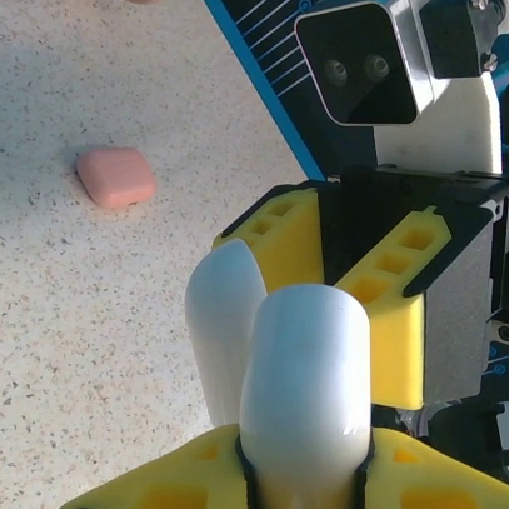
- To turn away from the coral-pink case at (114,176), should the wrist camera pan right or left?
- right
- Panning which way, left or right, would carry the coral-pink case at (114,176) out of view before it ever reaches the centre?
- right
